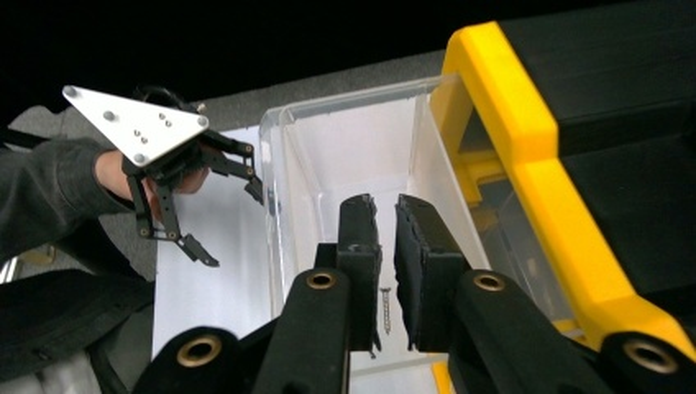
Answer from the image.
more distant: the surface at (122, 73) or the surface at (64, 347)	the surface at (122, 73)
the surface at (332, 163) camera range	9 inches
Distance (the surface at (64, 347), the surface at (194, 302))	7 inches
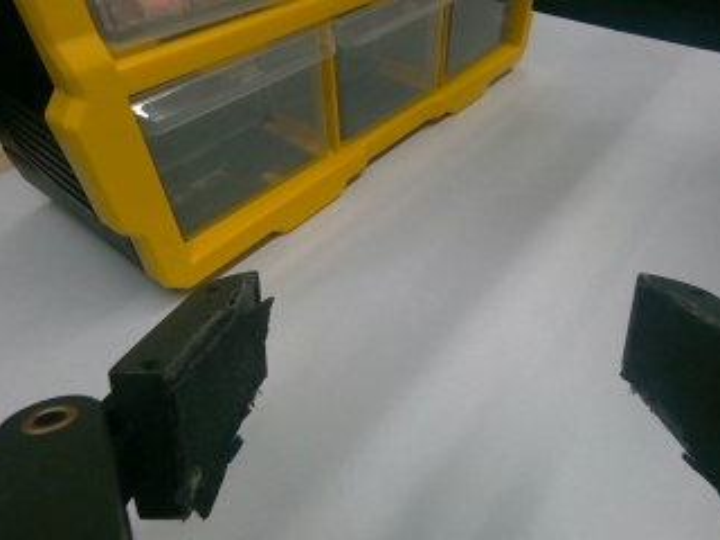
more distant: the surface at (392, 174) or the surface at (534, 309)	the surface at (392, 174)
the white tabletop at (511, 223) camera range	12 inches
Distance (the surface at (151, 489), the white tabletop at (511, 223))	11 inches
